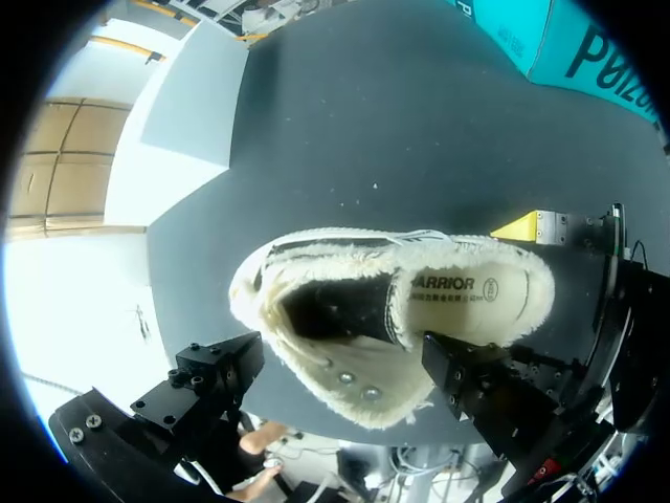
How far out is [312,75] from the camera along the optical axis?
0.681 ft

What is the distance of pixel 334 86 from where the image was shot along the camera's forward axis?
0.646ft

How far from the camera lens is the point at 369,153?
0.19 meters

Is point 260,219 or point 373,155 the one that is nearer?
point 373,155

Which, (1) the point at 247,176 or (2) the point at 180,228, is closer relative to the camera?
(1) the point at 247,176

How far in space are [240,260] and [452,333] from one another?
0.784 ft

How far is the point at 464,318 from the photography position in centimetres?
14.0

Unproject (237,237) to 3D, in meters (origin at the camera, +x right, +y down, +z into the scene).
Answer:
(-0.130, -0.026, 0.253)

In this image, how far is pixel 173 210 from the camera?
13.07 inches

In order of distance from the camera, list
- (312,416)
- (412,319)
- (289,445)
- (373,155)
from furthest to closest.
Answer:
(289,445) > (312,416) > (373,155) > (412,319)

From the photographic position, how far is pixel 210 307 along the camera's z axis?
0.934ft

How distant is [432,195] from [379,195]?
0.151ft

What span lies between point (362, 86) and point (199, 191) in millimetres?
282

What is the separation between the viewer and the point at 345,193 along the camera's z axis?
196mm

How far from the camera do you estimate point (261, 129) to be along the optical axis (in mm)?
237

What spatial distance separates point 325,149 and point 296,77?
139 millimetres

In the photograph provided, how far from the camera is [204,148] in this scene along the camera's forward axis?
0.22m

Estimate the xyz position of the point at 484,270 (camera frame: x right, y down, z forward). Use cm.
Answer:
(10.2, 0.9, 13.5)

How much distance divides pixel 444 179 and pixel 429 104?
3.16 inches

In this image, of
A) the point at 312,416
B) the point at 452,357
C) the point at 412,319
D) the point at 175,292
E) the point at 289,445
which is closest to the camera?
the point at 452,357

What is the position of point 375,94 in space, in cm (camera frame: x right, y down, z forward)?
(3.4, -16.8, 18.0)

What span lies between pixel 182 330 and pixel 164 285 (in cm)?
10.9

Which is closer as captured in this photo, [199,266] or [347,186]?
[347,186]
